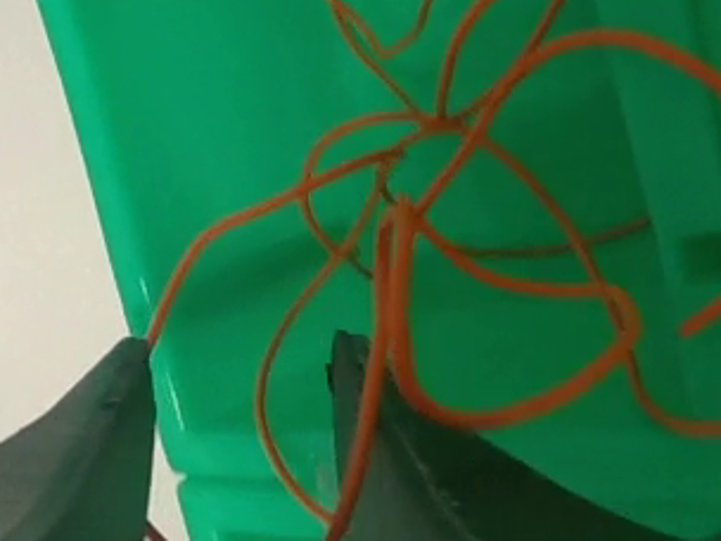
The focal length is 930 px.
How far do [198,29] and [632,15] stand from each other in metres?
0.106

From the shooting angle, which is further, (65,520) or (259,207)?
(259,207)

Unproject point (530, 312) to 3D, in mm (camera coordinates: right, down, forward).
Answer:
(37, 9, 214)

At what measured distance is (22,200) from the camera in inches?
12.45

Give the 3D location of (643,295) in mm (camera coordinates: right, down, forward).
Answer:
(58, 5, 200)

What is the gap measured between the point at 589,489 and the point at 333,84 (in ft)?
0.389

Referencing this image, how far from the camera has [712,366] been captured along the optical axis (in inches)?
5.01

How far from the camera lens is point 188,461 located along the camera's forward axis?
0.619ft

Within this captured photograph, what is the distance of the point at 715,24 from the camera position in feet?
0.378

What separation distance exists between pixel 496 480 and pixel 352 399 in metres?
0.036

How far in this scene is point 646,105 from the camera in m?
0.121

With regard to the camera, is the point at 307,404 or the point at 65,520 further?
the point at 307,404

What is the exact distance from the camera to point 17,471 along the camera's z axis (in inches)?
3.45

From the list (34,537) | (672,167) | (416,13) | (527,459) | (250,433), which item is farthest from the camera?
(416,13)

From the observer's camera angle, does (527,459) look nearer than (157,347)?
Yes

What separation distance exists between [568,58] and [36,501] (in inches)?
5.91

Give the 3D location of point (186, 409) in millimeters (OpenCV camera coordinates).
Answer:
(-36, 29, 189)

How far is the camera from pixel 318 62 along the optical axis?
0.221 meters

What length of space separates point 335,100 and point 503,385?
7.8 centimetres

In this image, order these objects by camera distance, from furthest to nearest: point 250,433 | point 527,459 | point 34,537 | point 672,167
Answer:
point 250,433 > point 527,459 > point 672,167 > point 34,537

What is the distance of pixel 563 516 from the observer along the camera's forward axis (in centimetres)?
8.0

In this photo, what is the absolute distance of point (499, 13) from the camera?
0.199 m
